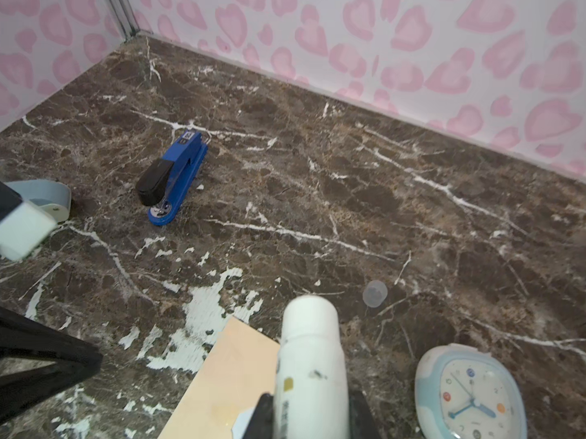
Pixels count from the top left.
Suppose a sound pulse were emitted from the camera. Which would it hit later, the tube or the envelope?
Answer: the envelope
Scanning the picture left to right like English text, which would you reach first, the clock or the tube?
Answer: the tube
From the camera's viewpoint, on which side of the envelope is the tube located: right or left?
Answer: right
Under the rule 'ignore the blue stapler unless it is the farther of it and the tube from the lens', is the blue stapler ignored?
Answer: no
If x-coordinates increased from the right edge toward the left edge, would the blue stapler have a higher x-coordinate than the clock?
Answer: yes
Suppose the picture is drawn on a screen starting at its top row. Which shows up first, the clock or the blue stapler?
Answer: the blue stapler
